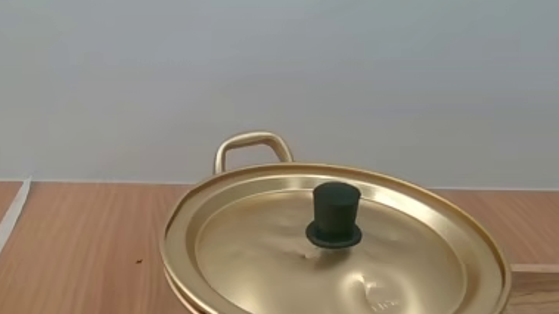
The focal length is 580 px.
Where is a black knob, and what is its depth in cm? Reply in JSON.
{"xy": [335, 217], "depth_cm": 27.2}
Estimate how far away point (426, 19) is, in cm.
42.7
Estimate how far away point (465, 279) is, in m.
0.27
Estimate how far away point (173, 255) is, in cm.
27.3
